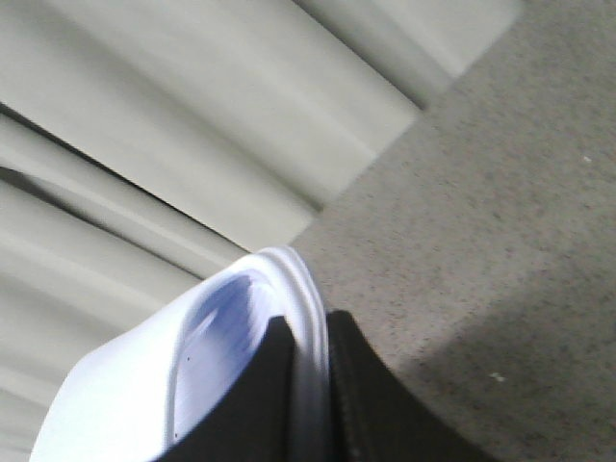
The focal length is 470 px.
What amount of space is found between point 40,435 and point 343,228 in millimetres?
350

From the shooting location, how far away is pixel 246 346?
162mm

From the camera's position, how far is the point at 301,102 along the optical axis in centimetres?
49.0

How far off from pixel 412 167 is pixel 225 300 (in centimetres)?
32.3

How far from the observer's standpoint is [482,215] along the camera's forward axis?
0.345 m

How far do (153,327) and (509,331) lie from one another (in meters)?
0.203

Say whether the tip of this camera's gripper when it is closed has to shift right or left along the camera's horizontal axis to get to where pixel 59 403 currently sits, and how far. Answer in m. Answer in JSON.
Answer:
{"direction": "left", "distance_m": 0.099}

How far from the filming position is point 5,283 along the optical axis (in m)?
0.624

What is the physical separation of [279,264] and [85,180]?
0.463 meters

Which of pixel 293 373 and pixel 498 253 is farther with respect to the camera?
pixel 498 253

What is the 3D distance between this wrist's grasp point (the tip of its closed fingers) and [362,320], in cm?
27.8

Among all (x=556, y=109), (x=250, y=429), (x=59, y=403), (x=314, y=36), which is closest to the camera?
(x=250, y=429)

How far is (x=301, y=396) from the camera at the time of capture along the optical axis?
0.082 m

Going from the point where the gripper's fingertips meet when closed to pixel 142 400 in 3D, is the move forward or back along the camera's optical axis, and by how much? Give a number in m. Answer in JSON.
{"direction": "forward", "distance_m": 0.031}

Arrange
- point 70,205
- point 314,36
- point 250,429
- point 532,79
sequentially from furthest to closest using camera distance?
point 70,205 → point 314,36 → point 532,79 → point 250,429

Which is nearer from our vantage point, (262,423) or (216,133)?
(262,423)

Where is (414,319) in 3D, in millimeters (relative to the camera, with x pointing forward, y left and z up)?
(342, -74, -71)

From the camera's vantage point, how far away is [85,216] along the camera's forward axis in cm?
56.3

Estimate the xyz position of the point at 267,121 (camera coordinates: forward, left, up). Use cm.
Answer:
(51.0, 4.8, 10.7)

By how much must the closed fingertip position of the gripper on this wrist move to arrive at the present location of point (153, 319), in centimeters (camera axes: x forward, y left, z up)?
(6.2, 6.1, -0.5)

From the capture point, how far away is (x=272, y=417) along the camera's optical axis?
71mm

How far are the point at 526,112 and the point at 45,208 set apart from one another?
0.511 m

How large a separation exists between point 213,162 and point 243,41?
0.132 metres

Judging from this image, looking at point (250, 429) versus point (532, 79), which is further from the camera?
point (532, 79)

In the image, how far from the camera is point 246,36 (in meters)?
0.444

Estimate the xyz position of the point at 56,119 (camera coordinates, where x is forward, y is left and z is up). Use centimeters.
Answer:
(47.1, 25.3, 10.0)

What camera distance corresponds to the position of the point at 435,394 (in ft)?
0.961
